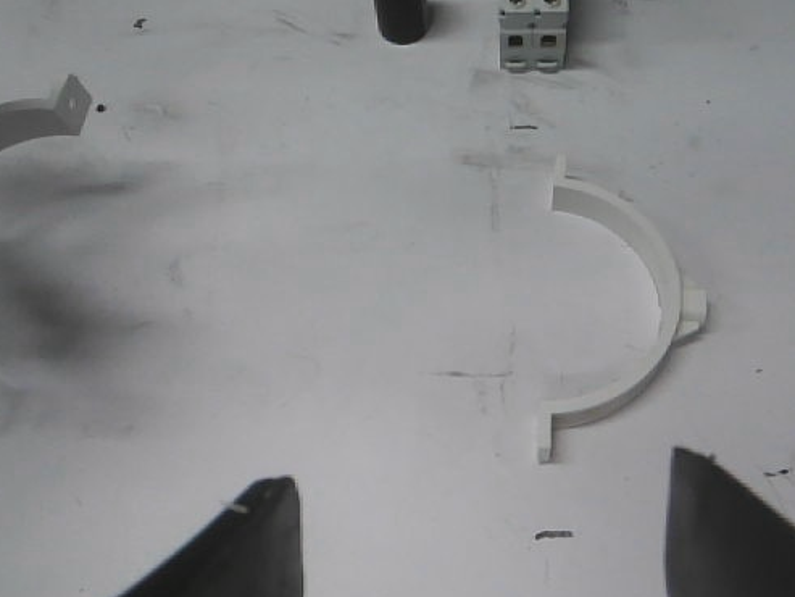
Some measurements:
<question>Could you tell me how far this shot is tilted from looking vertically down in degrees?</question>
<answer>about 29 degrees</answer>
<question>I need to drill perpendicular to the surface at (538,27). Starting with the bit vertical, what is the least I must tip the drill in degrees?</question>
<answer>about 90 degrees</answer>
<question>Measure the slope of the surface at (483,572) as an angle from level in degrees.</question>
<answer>about 0 degrees</answer>
